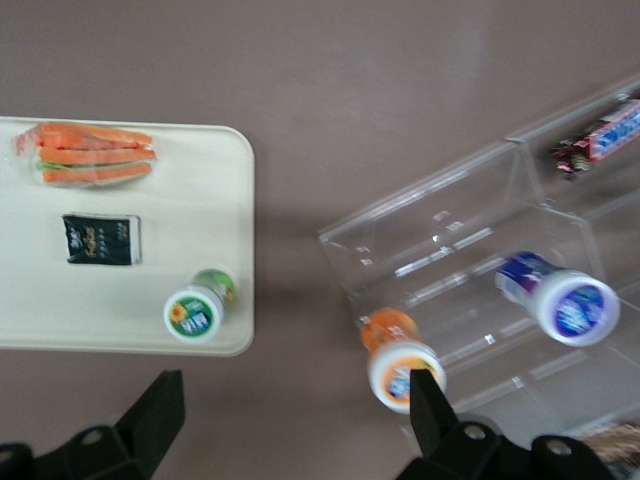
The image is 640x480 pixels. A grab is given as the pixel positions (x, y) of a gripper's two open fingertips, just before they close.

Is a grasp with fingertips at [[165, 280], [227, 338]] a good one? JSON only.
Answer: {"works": true}

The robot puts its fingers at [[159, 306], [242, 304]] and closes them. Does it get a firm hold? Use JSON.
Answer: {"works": true}

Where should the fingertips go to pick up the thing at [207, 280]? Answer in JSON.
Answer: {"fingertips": [[170, 283], [230, 327]]}

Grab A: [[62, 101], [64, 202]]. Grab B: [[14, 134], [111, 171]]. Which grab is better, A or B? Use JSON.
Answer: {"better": "A", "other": "slips"}

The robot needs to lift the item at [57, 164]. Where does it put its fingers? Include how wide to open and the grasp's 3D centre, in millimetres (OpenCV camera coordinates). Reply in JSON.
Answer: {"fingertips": [[58, 111], [65, 195]], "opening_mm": 75, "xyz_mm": [-239, -79, 347]}

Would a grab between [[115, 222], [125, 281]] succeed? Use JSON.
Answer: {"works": false, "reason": "finger_hits_object"}

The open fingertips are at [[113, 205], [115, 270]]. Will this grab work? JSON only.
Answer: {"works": true}

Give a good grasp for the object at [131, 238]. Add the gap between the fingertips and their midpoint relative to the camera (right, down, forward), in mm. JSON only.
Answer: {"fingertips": [[106, 204], [110, 270]], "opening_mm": 76, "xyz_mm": [-246, -3, 435]}

